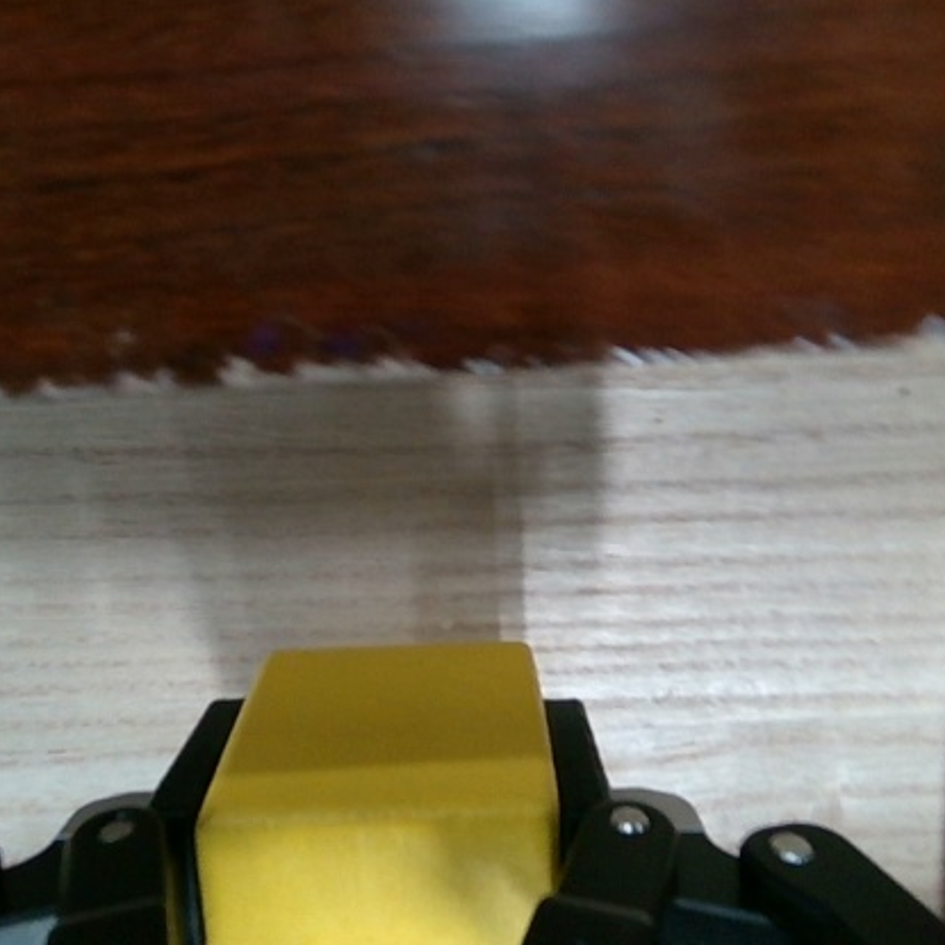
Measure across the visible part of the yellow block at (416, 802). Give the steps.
True size ≈ 4.8 cm
Edges: (203, 802), (559, 802)
Size in pixels = 559 − 203 = 356 px
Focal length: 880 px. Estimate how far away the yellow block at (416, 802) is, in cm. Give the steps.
Depth = focal length × true size ÷ size in pixels = 880 × 4.8 ÷ 356 = 11.9 cm
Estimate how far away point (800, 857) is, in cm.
10.3
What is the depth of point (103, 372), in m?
0.086
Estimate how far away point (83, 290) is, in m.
0.085
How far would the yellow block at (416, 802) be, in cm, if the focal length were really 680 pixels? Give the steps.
Depth = focal length × true size ÷ size in pixels = 680 × 4.8 ÷ 356 = 9.2 cm
